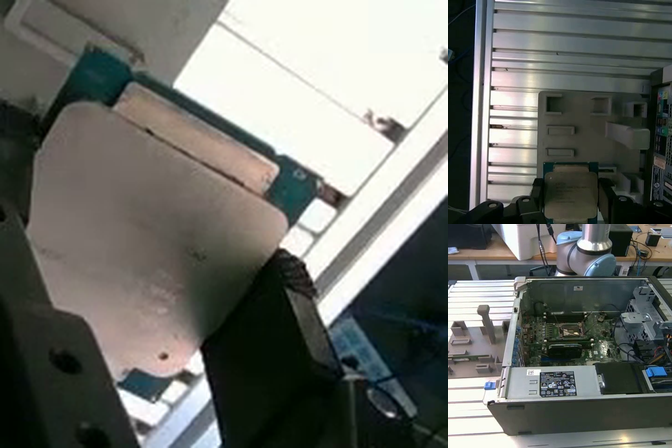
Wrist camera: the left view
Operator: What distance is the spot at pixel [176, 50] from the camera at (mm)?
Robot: Around 370 millimetres.
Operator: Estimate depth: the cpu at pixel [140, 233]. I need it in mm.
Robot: Around 145 millimetres.
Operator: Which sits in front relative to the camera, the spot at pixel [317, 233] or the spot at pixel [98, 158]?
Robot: The spot at pixel [98, 158].
